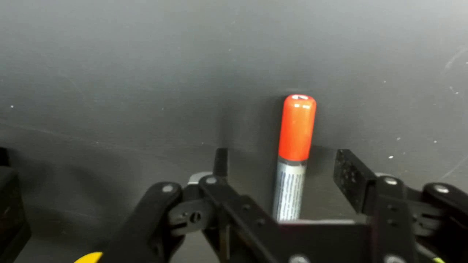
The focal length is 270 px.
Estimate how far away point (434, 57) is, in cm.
15.4
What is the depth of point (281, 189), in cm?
17.1
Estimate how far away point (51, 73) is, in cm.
15.5
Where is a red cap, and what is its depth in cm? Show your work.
Position in the image: (299, 107)
Endpoints: (292, 160), (301, 94)
Size in pixels = √((301 − 292)² + (160 − 94)²) = 67 px
Real size ≈ 3.9 cm
Depth = focal length × real size ÷ size in pixels = 270 × 3.9 ÷ 67 = 15.7 cm
